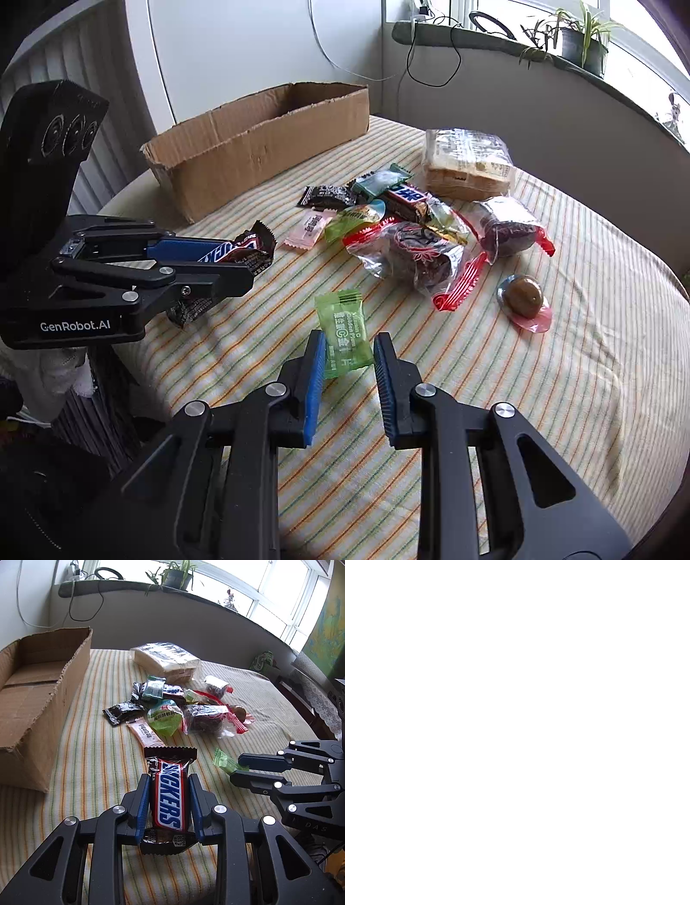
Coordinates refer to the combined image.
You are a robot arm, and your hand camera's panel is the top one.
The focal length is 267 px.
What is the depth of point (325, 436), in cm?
11.1
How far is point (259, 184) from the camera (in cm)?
24.8
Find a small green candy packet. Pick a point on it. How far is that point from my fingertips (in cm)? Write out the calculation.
Where the fingertips would meet: pixel (348, 345), depth ≈ 12.9 cm
Small green candy packet: pixel (345, 332), depth ≈ 13.3 cm
Ahead = object depth − fingertip depth = 13.3 − 12.9 = 0.4 cm
Right of the fingertips ≈ -0.1 cm
Down from the fingertips ≈ -0.6 cm
Distance = √(ahead² + right² + down²) = √(0.4² + (-0.1)² + (-0.6)²) = 0.7 cm
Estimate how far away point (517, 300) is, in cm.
14.5
